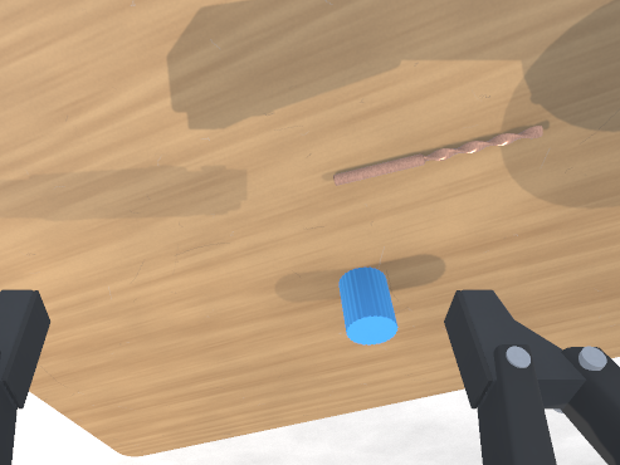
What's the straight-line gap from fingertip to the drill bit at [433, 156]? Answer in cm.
around 7.2 centimeters
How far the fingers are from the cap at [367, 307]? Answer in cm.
around 6.8 centimeters
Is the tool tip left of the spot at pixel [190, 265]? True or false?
false
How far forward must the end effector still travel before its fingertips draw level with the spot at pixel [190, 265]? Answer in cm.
around 4.9 centimeters
